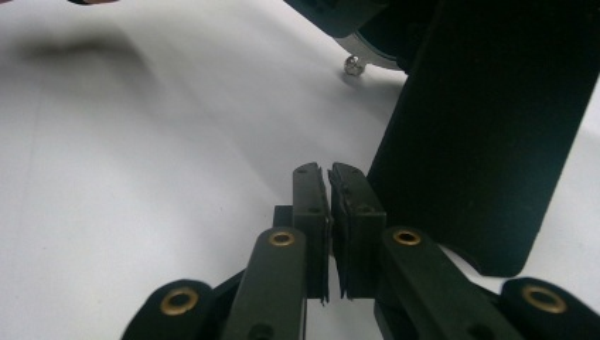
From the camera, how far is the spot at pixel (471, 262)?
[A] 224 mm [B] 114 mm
[B] 114 mm
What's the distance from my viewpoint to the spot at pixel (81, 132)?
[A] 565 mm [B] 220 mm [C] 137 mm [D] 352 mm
[C] 137 mm
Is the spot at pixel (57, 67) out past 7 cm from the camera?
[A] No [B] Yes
[B] Yes
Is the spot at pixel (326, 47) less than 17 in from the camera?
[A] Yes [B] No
[A] Yes
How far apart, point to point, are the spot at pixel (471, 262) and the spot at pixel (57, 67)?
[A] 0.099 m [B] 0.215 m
[B] 0.215 m
